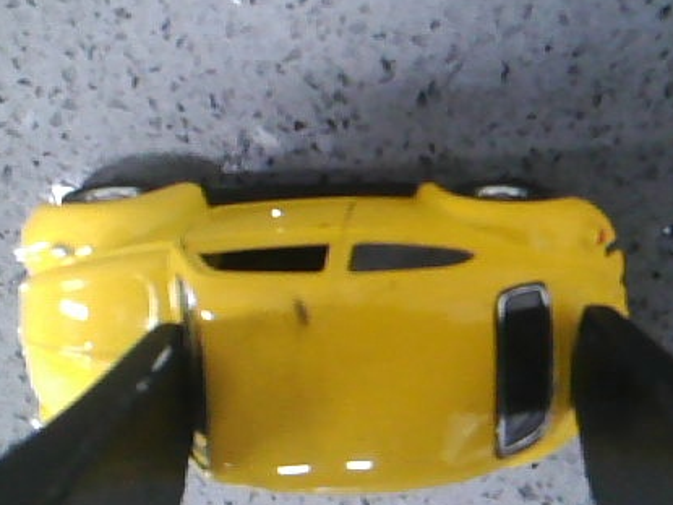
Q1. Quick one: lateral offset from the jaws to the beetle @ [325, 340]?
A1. 10 mm to the left.

